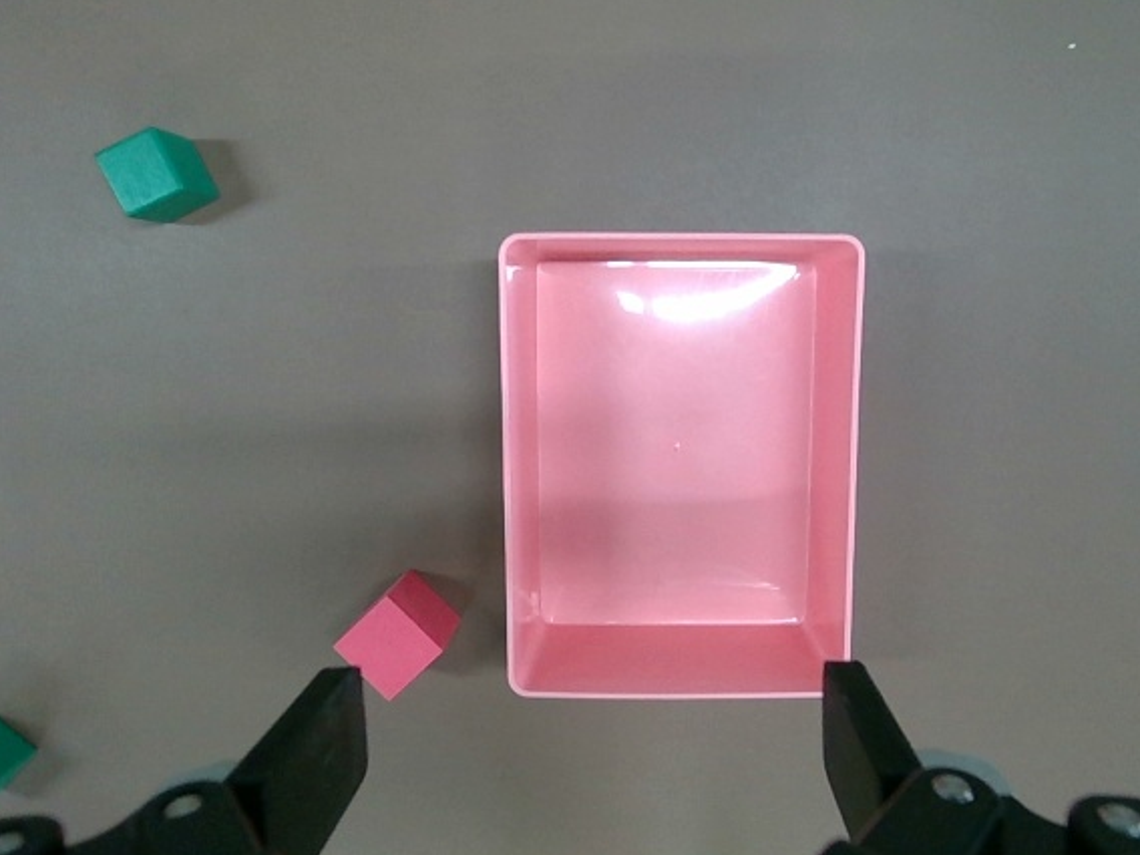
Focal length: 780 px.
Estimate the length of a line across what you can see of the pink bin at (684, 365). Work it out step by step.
Physical size ≈ 24.4 cm
Edge pixels: (505, 465), (855, 465)
Size in the image = 855 − 505 = 350 px
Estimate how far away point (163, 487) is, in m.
0.628
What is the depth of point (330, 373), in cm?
61.5
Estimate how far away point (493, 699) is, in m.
0.649
